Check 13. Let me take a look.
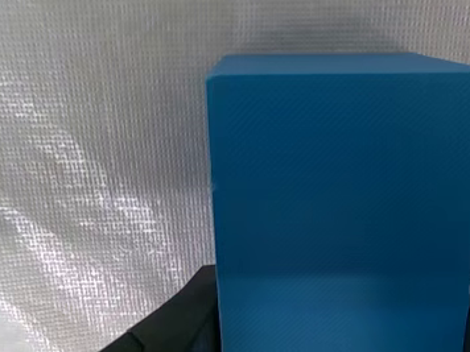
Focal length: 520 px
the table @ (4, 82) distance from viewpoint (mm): 115
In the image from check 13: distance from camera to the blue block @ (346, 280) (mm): 76
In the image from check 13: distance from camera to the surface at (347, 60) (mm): 89
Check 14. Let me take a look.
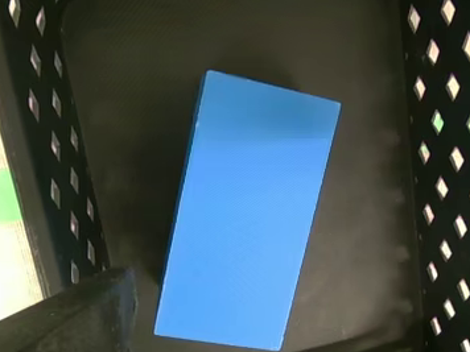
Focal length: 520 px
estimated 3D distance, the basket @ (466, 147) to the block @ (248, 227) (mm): 76
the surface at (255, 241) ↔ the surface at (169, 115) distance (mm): 61
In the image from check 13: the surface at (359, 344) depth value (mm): 79
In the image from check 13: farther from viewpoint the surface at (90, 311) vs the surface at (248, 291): surface at (90, 311)
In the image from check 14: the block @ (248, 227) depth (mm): 153
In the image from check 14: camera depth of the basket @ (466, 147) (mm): 163
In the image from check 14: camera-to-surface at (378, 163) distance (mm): 200
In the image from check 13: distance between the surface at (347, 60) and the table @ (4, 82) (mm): 73
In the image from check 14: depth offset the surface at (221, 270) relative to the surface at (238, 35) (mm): -33
